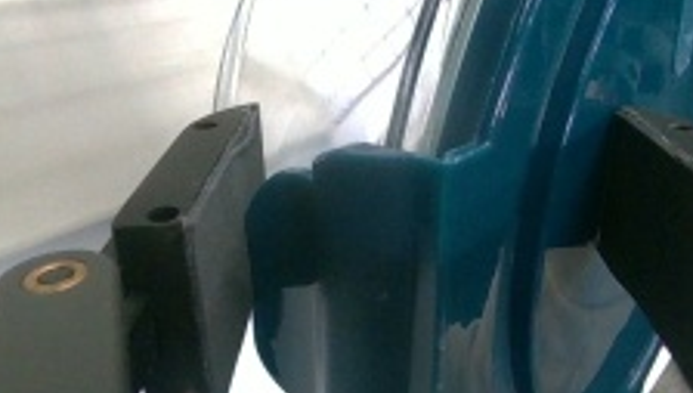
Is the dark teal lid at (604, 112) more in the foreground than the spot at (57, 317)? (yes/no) No
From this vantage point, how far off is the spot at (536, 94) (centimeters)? Maybe 8.8 centimeters.
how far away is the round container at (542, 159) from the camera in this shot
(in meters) I'd estimate 0.092 meters.
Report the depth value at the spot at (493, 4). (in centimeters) 8.4 centimeters, roughly.
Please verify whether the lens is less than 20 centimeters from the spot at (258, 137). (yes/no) Yes
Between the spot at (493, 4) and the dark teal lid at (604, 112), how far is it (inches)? They're about 1.2 inches apart.
